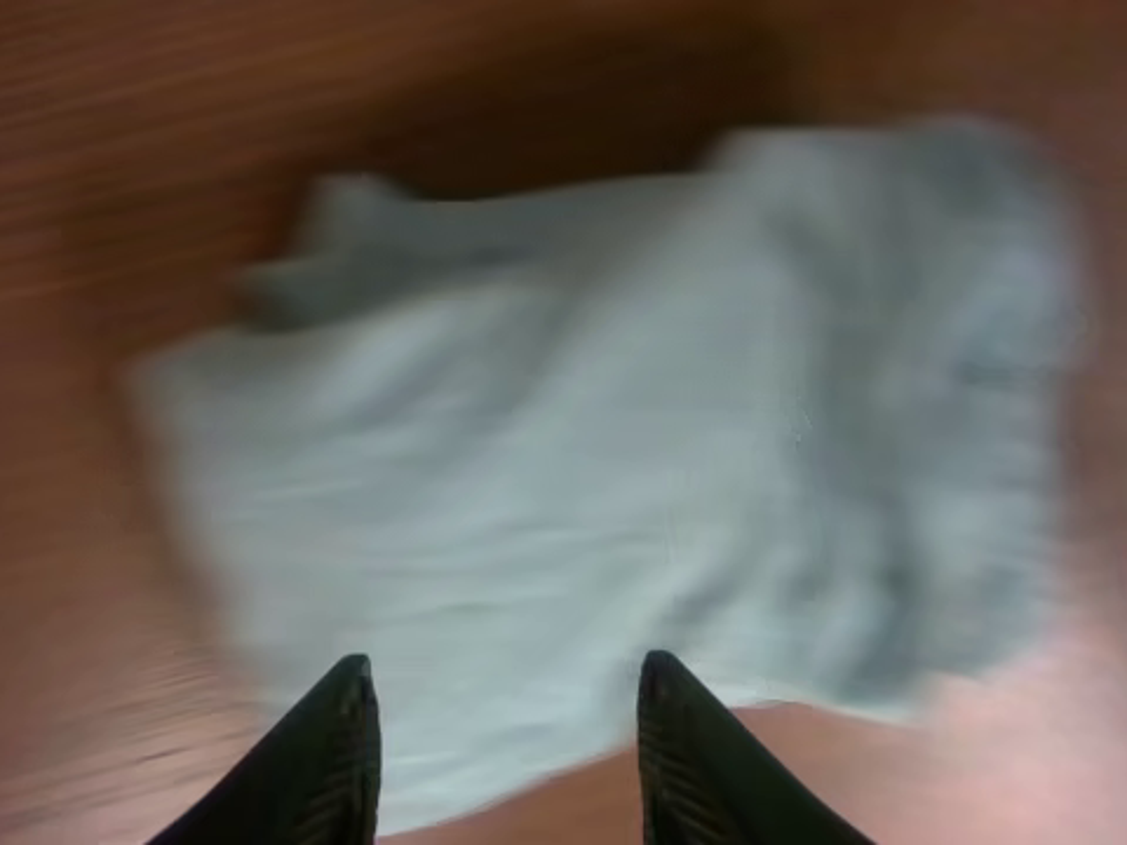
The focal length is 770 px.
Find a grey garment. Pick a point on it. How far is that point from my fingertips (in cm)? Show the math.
Where the fingertips would meet: pixel (506, 694), depth ≈ 9.5 cm
Grey garment: pixel (639, 418), depth ≈ 21.9 cm
Ahead = object depth − fingertip depth = 21.9 − 9.5 = 12.4 cm
Right of the fingertips ≈ 3.7 cm
Down from the fingertips ≈ -3.5 cm
Total distance = √(ahead² + right² + down²) = √(12.4² + 3.7² + (-3.5)²) = 13.4 cm
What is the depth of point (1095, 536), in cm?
22.8
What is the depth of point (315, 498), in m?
0.224
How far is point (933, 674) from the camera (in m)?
0.240
